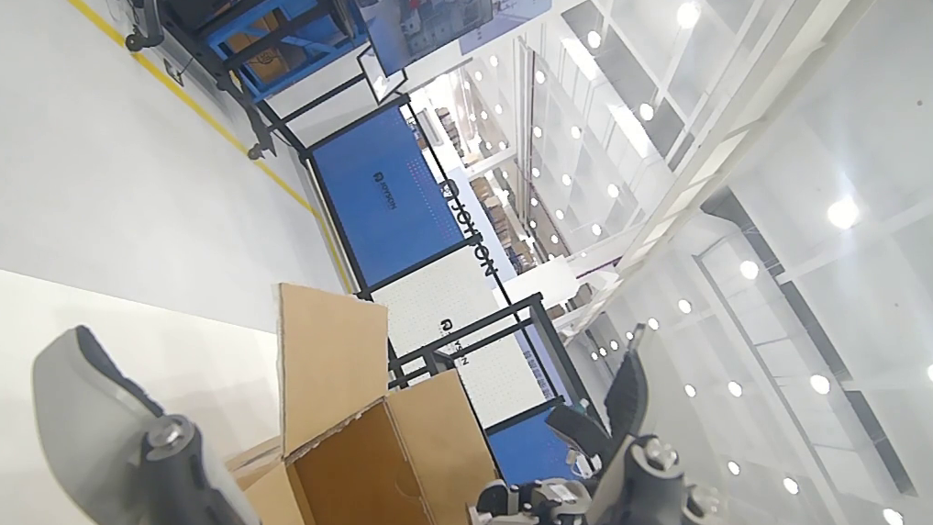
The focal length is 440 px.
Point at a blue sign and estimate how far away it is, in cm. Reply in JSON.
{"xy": [385, 196], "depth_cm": 365.0}
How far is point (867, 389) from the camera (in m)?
4.280
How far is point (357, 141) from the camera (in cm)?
380.3
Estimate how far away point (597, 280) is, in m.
6.164
